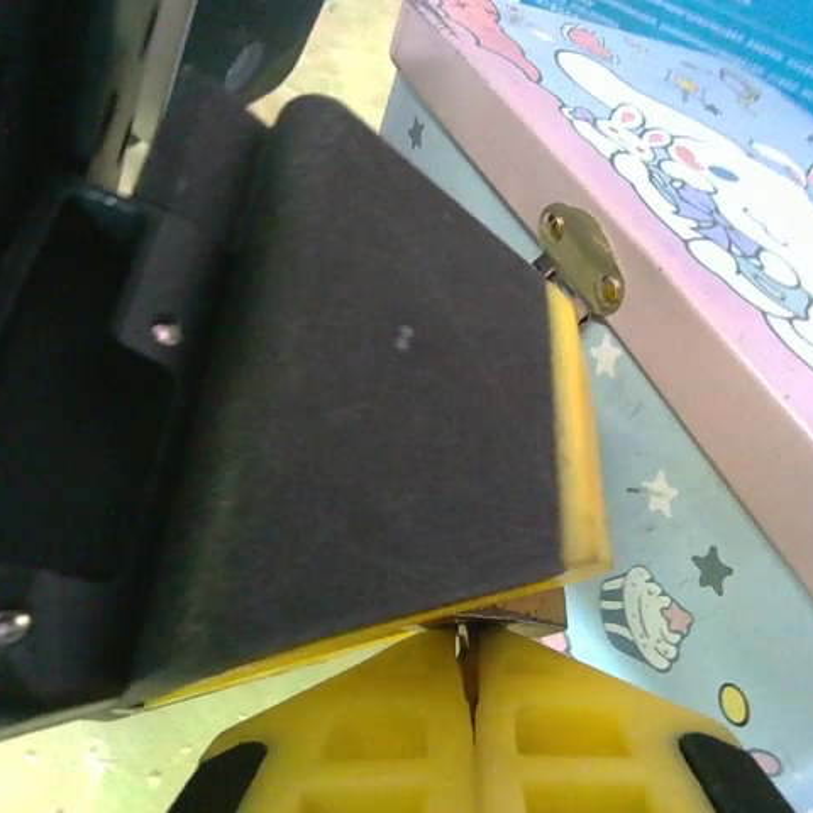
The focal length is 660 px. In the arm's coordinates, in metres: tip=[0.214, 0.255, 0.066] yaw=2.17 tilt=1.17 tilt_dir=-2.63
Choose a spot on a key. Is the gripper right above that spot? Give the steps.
Key: pixel (463, 636)
Spot straight below the gripper: (472, 665)
Gap right in the image ≈ -0.003 m
Gap up in the image ≈ 0.001 m
Image right, in the arm's axes = (cos(yaw), sin(yaw)) = (cos(2.17), sin(2.17)) = (-0.564, 0.826)
Image up, in the arm's axes = (-sin(yaw), cos(yaw)) = (-0.826, -0.564)
Move = gap right * image right + gap up * image up = -0.003 * (-0.564, 0.826) + 0.001 * (-0.826, -0.564) = (0.001, -0.003) m
Target = tip + move = (0.214, 0.255) + (0.001, -0.003) = (0.215, 0.252) m
Distance to move = sqrt(0.001^2 + (-0.003)^2) = 0.003 m
Lined up (within 0.02 m)? 0.003 < 0.02, so yes
